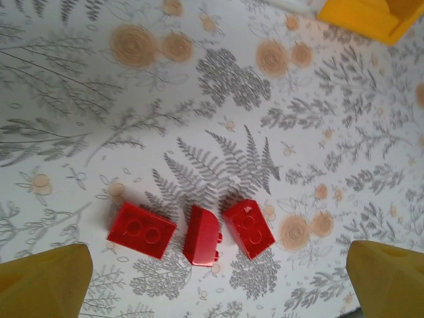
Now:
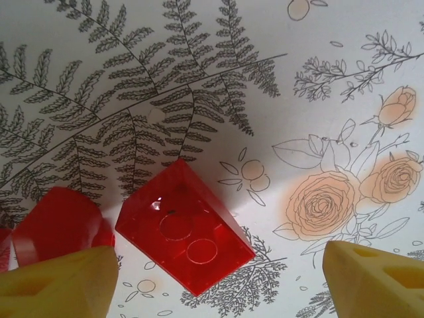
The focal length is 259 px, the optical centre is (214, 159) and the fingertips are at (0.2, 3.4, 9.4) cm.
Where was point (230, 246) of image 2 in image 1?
[266, 236]
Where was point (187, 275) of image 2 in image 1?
[249, 248]
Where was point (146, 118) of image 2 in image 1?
[234, 181]
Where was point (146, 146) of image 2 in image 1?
[232, 192]
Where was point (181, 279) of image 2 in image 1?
[247, 249]
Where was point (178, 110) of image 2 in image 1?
[246, 180]
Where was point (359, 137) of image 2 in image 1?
[308, 202]
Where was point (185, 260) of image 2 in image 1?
[249, 240]
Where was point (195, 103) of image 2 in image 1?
[252, 178]
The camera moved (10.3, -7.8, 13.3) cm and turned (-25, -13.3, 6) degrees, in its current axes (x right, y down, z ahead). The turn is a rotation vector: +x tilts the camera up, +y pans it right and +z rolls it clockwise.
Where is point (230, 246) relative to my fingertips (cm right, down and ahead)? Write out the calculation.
In image 1: (266, 236)
Lens distortion: small
With the camera's turn undone = (266, 236) rotated by (25, 13.3, -6) degrees = (333, 112)
Shift in y = 112 − 246 = -134 px
Pixels from centre = 112 − 159 = -47 px
Depth = (focal length × move down − pixels from centre × move ahead) ÷ shift = (259 × (-7.8) − (-47) × 13.3) ÷ (-134) = (-2020.2 − (-625.1)) ÷ (-134) = -1395.1 ÷ (-134) = 10.4 cm
Right of the camera = (x − centre x) × depth ÷ focal length = (230 − 214) × 10.4 ÷ 259 = 0.6 cm
Down from the camera = (y − centre y) × depth ÷ focal length = (246 − 159) × 10.4 ÷ 259 = 3.5 cm
From the fingertips = (right, down, depth) − fingertips = (0.6, 3.5, 10.4) − (0.2, 3.4, 9.4) = (0.4, 0.1, 1.0) cm
If I closed now, would that point be between the fingertips? maybe
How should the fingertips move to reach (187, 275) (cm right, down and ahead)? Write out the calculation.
In image 1: (249, 248)
Lens distortion: small
With the camera's turn undone = (249, 248) rotated by (25, 13.3, -6) degrees = (314, 126)
Shift in y = 126 − 275 = -149 px
Pixels from centre = 126 − 159 = -33 px
Depth = (focal length × move down − pixels from centre × move ahead) ÷ shift = (259 × (-7.8) − (-33) × 13.3) ÷ (-149) = (-2020.2 − (-438.9)) ÷ (-149) = -1581.3 ÷ (-149) = 10.6 cm
Right of the camera = (x − centre x) × depth ÷ focal length = (187 − 214) × 10.6 ÷ 259 = -1.1 cm
Down from the camera = (y − centre y) × depth ÷ focal length = (275 − 159) × 10.6 ÷ 259 = 4.7 cm
From the fingertips = (right, down, depth) − fingertips = (-1.1, 4.7, 10.6) − (0.2, 3.4, 9.4) = (-1.3, 1.3, 1.2) cm
If I closed now, would that point be between the fingertips? maybe
